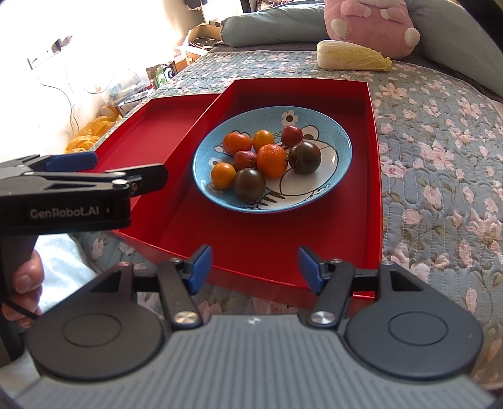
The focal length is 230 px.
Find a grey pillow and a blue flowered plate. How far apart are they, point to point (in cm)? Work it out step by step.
Grey pillow: pixel (301, 23), depth ≈ 68.6 cm
Blue flowered plate: pixel (287, 192), depth ≈ 27.4 cm
Gap in the image plane ≈ 64.1 cm
Depth gap = 68.6 − 27.4 = 41.2 cm
Straight-line distance = √(gap in the image plane² + depth gap²) = √(64.1² + 41.2²) = 76.2 cm
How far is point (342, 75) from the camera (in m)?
0.491
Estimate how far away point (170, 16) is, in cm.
157.3
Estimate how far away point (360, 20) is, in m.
0.507
